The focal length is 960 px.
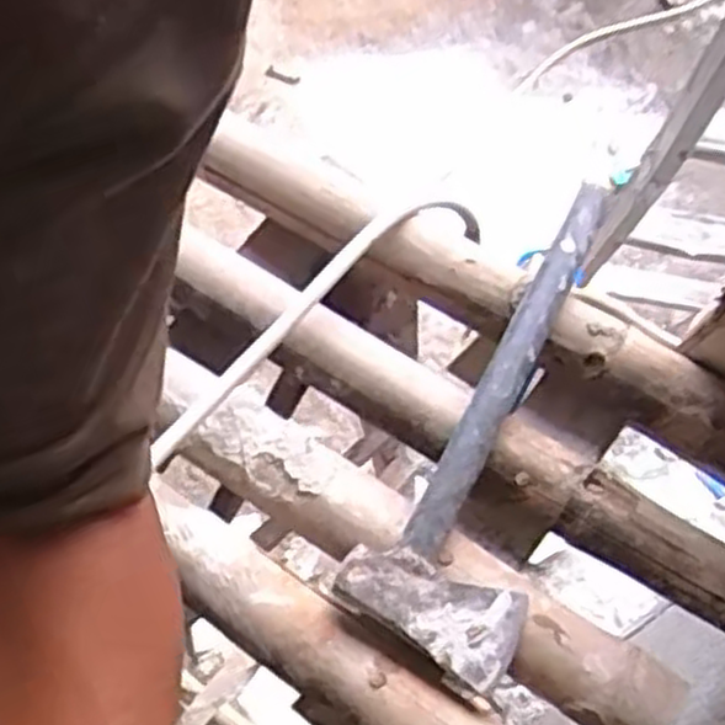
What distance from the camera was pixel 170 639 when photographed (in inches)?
12.46

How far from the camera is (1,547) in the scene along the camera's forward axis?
315 mm

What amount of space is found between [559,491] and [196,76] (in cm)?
33.6

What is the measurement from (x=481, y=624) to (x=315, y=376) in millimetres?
171

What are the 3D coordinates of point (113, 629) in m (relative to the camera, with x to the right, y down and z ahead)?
(-0.079, 0.085, 0.307)

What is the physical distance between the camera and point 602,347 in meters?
0.538

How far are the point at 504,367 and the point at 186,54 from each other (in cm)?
31.2

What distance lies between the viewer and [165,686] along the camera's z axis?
0.314m

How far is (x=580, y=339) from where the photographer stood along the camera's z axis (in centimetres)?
54.0

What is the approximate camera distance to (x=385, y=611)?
1.506ft

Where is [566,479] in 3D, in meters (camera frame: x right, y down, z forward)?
(0.109, 0.063, 0.505)

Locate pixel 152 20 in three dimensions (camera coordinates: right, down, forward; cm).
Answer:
(-4.5, -7.4, 22.2)

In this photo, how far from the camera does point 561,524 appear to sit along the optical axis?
50.8 centimetres

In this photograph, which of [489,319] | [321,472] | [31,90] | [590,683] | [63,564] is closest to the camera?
[31,90]

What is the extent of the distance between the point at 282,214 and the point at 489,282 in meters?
0.137

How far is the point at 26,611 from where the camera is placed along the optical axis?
305 mm

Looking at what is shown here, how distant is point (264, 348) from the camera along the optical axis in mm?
526

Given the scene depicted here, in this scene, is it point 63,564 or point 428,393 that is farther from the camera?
point 428,393

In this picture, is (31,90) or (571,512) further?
(571,512)

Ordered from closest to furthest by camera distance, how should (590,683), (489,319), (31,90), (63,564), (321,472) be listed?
(31,90) < (63,564) < (590,683) < (321,472) < (489,319)

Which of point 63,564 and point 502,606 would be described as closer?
point 63,564
